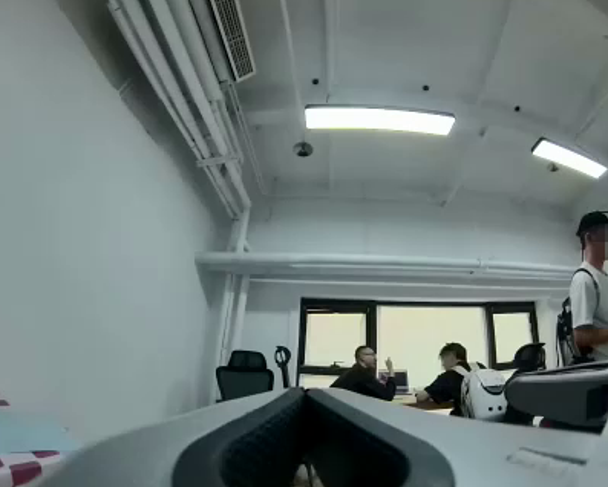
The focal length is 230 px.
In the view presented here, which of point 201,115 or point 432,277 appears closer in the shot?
point 201,115

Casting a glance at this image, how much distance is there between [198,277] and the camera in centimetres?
238.5

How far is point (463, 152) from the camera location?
7.756 feet

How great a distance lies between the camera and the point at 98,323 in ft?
3.683

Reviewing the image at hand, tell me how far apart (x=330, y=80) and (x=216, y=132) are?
1.074m

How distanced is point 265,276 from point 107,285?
5.523 ft

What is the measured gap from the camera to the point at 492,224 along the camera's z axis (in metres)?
2.718

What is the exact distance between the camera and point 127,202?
4.767ft

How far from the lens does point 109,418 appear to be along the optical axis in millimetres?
1002

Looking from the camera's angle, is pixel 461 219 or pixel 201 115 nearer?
pixel 201 115

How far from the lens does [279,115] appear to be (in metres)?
2.108

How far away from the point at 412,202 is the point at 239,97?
2.375 meters

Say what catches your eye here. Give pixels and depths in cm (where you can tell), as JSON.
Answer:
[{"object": "window", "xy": [420, 334]}, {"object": "long ceiling light", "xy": [377, 121], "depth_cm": 167.2}]

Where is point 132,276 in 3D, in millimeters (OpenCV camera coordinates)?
(-1266, 206, 1469)

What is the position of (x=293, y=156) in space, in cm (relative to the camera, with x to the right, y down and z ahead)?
(-12.6, -103.4, 273.0)

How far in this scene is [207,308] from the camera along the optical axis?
8.376 feet

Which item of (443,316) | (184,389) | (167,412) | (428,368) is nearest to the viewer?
(167,412)

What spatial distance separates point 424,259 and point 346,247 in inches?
34.58
